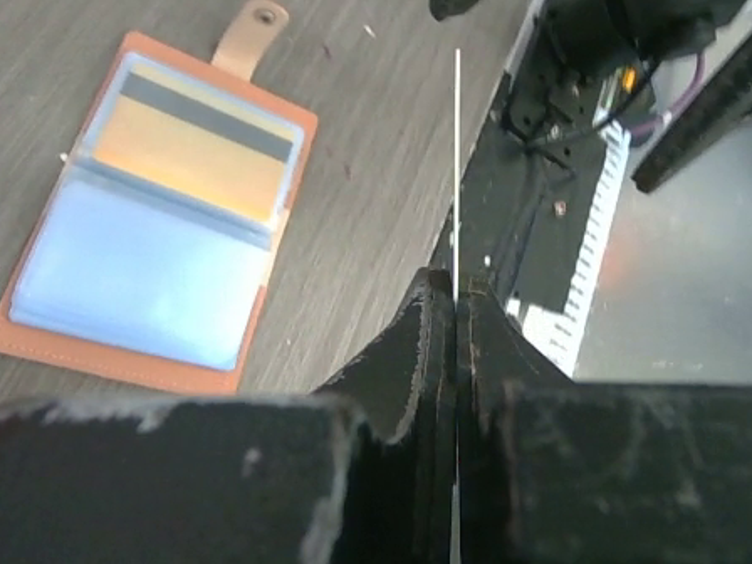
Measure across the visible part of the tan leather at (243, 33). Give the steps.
Physical size ≈ 2.1 cm
Edge pixels: (230, 24), (266, 48)
Apparent size = √((266 − 230)² + (48 − 24)²) = 43 px
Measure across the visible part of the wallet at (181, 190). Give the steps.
Physical size ≈ 10.3 cm
Edge pixels: (68, 156), (286, 222)
Apparent size = √((286 − 68)² + (222 − 156)²) = 228 px
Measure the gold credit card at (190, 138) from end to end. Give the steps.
Physical size ≈ 8.7 cm
Edge pixels: (111, 108), (285, 174)
Apparent size = √((285 − 111)² + (174 − 108)²) = 186 px
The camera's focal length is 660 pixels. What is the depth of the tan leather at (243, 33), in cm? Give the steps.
Depth = focal length × physical size ÷ apparent size = 660 × 2.1 ÷ 43 = 32.2 cm
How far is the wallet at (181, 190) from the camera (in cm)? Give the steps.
Depth = focal length × physical size ÷ apparent size = 660 × 10.3 ÷ 228 = 29.8 cm
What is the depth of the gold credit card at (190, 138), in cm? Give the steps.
Depth = focal length × physical size ÷ apparent size = 660 × 8.7 ÷ 186 = 30.9 cm
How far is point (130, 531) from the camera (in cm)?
2.9
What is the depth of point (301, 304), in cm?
34.5
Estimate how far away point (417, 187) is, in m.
0.404
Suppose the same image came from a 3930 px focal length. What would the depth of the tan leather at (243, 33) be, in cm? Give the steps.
Depth = focal length × physical size ÷ apparent size = 3930 × 2.1 ÷ 43 = 191.9 cm
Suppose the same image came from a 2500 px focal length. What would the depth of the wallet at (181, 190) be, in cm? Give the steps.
Depth = focal length × physical size ÷ apparent size = 2500 × 10.3 ÷ 228 = 112.9 cm
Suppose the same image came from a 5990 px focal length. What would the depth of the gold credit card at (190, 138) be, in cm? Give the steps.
Depth = focal length × physical size ÷ apparent size = 5990 × 8.7 ÷ 186 = 280.2 cm
